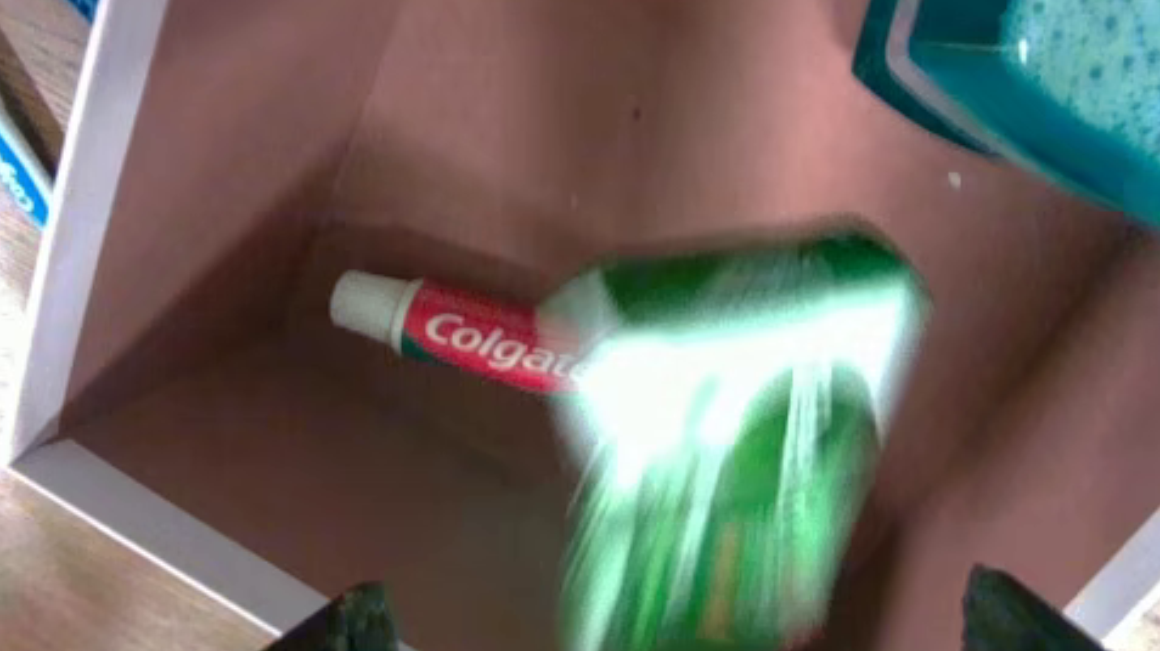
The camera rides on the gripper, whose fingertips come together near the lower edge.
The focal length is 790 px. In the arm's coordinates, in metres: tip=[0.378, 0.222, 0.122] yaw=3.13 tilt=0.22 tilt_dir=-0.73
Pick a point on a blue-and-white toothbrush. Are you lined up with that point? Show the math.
Blue-and-white toothbrush: at (6, 146)
Spot straight below the gripper: (731, 331)
Gap right in the image ≈ -0.219 m
Gap up in the image ≈ 0.048 m
Image right, in the arm's axes = (cos(yaw), sin(yaw)) = (cos(3.13), sin(3.13)) = (-1.000, 0.012)
Image up, in the arm's axes = (-sin(yaw), cos(yaw)) = (-0.012, -1.000)
Move = gap right × image right + gap up × image up = -0.219 × (-1.000, 0.012) + 0.048 × (-0.012, -1.000) = (0.218, -0.051) m
Goal = tip + move = (0.378, 0.222) + (0.218, -0.051) = (0.596, 0.171) m
Length of the move = √(0.218² + (-0.051)²) = 0.224 m
Lined up (within 0.02 m)? 0.224 ≥ 0.02, so no
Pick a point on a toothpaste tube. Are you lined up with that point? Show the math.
Toothpaste tube: at (438, 324)
Spot straight below the gripper: (731, 331)
Gap right in the image ≈ -0.077 m
Gap up in the image ≈ 0.004 m
Image right, in the arm's axes = (cos(yaw), sin(yaw)) = (cos(3.13), sin(3.13)) = (-1.000, 0.012)
Image up, in the arm's axes = (-sin(yaw), cos(yaw)) = (-0.012, -1.000)
Move = gap right × image right + gap up × image up = -0.077 × (-1.000, 0.012) + 0.004 × (-0.012, -1.000) = (0.077, -0.005) m
Goal = tip + move = (0.378, 0.222) + (0.077, -0.005) = (0.455, 0.217) m
Length of the move = √(0.077² + (-0.005)²) = 0.077 m
Lined up (within 0.02 m)? 0.077 ≥ 0.02, so no
